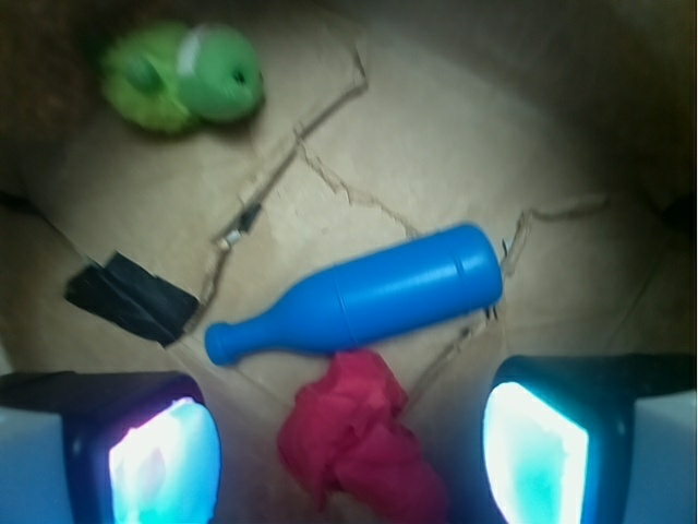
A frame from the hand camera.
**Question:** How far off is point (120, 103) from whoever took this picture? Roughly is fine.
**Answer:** About 0.13 metres.

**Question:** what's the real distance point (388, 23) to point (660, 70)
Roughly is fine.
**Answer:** About 0.11 metres.

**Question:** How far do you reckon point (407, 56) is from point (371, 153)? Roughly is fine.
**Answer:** About 0.05 metres.

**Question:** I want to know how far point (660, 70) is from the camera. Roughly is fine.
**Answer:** About 0.11 metres.

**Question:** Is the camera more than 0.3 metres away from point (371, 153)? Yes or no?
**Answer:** No.

